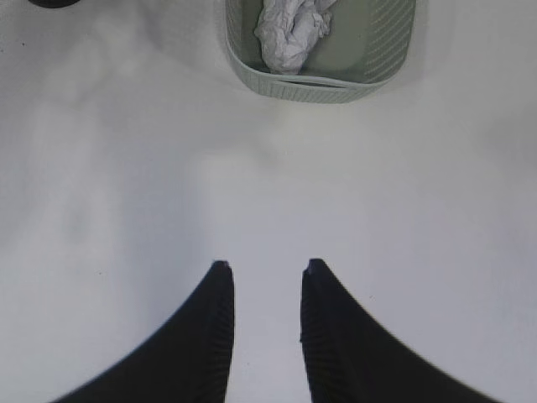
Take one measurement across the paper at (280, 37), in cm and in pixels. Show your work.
Actual span ≈ 6.4 cm
Endpoints: (256, 37), (322, 37)
Span in the image = 322 - 256 = 66 px
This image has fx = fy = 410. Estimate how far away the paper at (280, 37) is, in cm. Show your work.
Depth = focal length × actual span / span in the image = 410 × 6.4 / 66 = 39.8 cm
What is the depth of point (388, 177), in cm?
41.3
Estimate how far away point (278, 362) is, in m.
0.387
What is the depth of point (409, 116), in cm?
42.1
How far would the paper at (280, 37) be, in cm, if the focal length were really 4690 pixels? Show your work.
Depth = focal length × actual span / span in the image = 4690 × 6.4 / 66 = 454.8 cm
